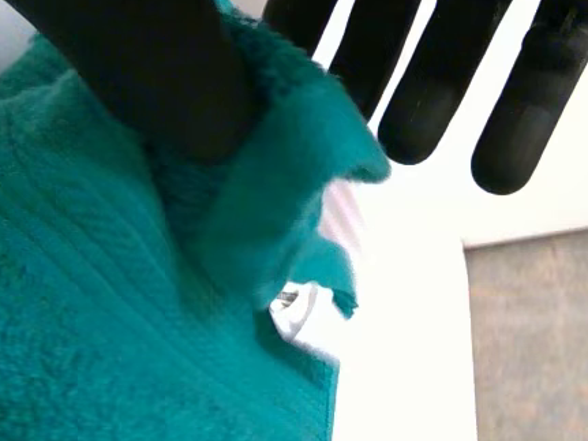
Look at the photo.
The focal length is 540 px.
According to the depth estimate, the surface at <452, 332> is 65 centimetres from the camera.
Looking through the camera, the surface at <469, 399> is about 69 centimetres away.
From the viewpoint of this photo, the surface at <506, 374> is 72 centimetres away.
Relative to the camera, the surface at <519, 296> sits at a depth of 79 centimetres.
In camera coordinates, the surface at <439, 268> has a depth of 65 centimetres.
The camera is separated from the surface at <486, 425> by 69 centimetres.
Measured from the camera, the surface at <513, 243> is 86 centimetres away.
